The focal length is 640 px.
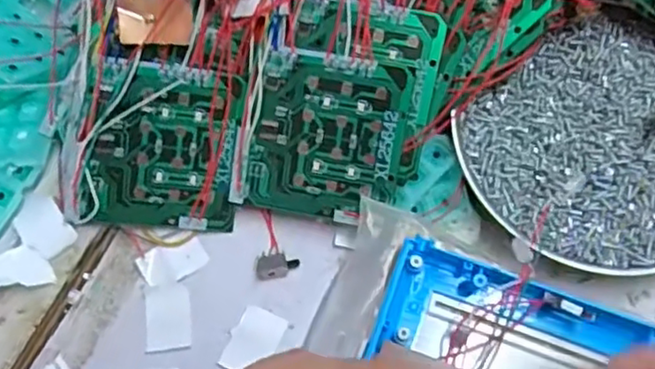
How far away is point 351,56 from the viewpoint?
27.9cm

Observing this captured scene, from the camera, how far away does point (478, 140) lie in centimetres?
29.8

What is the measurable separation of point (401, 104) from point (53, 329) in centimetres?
18.4

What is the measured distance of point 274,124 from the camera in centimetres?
28.7

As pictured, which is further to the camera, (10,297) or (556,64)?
(556,64)

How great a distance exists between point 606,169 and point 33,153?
0.256 metres

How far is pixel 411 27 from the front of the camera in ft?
0.914

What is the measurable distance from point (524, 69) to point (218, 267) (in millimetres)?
173

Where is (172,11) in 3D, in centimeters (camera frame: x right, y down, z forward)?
(-6.5, -7.3, 27.2)

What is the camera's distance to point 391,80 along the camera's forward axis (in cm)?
27.8

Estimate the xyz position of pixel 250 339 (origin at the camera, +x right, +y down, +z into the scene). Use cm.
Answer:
(-3.4, 6.9, 28.6)

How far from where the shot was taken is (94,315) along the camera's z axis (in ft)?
0.953

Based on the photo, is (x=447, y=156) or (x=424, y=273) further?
(x=447, y=156)

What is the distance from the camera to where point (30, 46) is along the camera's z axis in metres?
0.303

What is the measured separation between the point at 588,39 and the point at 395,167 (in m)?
0.115

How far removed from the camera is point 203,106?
0.289m

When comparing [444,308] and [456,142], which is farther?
[456,142]

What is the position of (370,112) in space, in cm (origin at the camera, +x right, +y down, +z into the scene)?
(1.9, -3.1, 28.1)

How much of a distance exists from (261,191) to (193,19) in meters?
0.080

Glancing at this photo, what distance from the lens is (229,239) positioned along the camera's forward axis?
0.985 ft
